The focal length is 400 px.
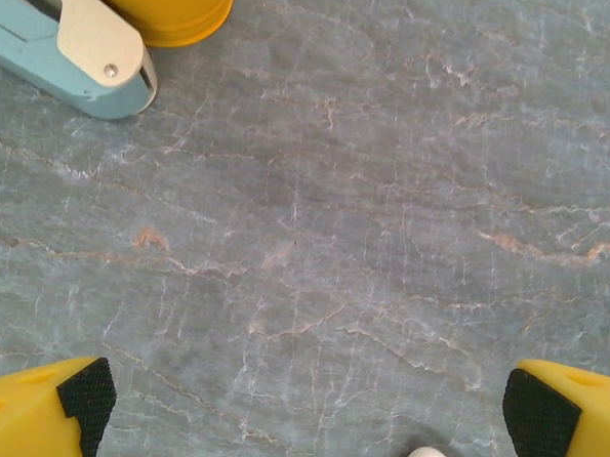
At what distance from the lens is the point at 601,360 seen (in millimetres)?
289

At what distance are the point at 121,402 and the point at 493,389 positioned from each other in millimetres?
232

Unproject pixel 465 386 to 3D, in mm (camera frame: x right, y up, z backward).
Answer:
(106, -104, -264)

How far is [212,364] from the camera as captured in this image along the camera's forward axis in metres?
0.23

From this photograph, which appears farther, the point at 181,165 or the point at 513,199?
the point at 513,199

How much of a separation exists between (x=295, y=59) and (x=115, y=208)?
15.1 centimetres

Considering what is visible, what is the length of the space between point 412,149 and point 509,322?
13.7 centimetres

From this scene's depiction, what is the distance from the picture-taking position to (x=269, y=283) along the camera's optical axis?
0.808ft

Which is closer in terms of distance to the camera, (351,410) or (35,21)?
(35,21)

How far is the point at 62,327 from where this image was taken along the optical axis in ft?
0.72

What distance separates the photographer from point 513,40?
1.035 feet

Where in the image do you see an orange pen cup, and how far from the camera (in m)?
[165,2], 0.217 m

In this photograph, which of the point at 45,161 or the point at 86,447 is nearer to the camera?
the point at 86,447

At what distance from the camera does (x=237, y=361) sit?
0.23 metres

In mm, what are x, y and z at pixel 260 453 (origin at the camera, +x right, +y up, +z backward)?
(-25, -130, -231)

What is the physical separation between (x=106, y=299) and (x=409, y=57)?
0.26m

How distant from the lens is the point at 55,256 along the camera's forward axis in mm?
223

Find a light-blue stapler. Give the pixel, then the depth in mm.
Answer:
[73, 48], 203 mm

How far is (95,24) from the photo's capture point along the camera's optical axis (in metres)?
0.21
